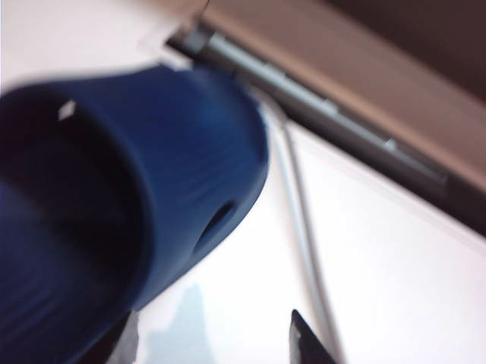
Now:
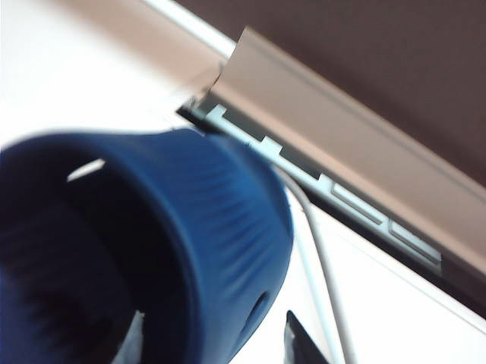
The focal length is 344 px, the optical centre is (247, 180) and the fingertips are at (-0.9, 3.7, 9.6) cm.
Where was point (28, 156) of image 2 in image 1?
[16, 104]
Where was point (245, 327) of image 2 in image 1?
[204, 235]
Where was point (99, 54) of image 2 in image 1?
out of view
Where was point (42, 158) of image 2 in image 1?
[29, 105]
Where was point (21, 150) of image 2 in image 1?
[10, 97]
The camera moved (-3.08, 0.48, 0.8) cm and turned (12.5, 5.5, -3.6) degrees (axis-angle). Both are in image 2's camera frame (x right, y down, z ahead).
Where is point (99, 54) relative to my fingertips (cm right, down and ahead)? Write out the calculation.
Match in image 1: out of view, so can't triangulate
Depth by eye ≈ 28.6 cm
Right of the camera = (x - centre x) * depth / focal length = (99 - 247) * 28.6 / 344 = -12.3 cm
Down from the camera = (y - centre y) * depth / focal length = (54 - 180) * 28.6 / 344 = -10.5 cm
From the fingertips = (right, down, depth) - fingertips = (-12.3, -10.5, 28.6) - (-0.9, 3.7, 9.6) = (-11.4, -14.2, 19.0) cm
Between the fingers? no
